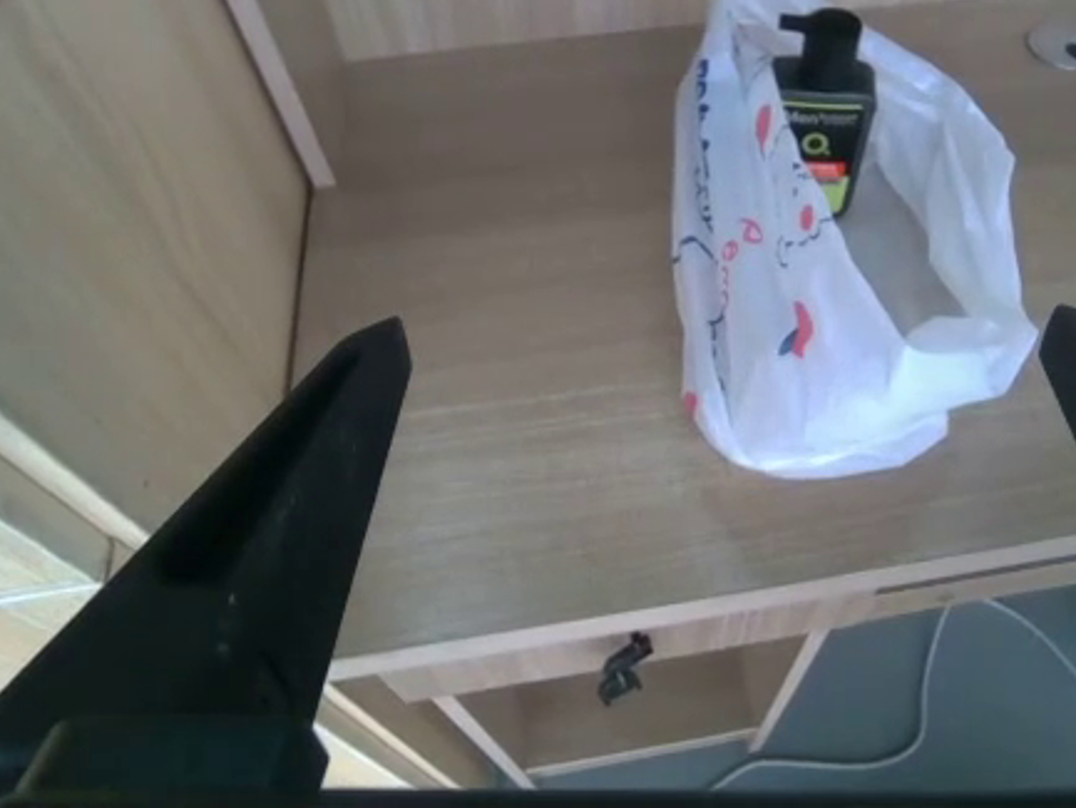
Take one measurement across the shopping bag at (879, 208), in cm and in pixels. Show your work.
Actual span ≈ 21.1 cm
Edges: (671, 225), (1011, 198)
Apparent span = sqrt((1011 - 671)^2 + (225 - 198)^2) = 341 px
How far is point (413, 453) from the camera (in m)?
0.447
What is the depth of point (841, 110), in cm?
47.1
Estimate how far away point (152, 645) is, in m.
0.074
